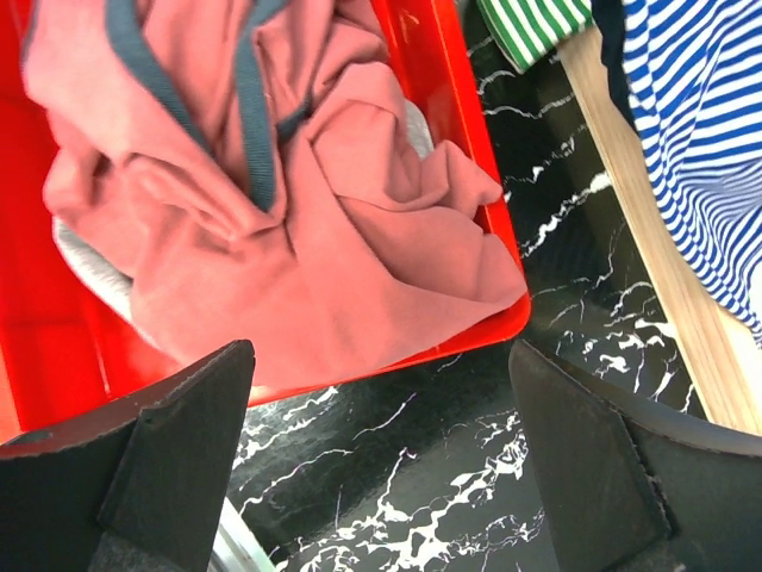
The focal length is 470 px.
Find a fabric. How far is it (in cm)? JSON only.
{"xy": [345, 256], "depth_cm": 21.3}
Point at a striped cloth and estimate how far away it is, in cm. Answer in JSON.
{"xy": [707, 76], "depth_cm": 22.4}
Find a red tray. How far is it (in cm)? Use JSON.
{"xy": [73, 358], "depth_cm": 28.8}
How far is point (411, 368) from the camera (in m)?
0.33
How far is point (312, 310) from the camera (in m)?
0.23
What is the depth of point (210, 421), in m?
0.11
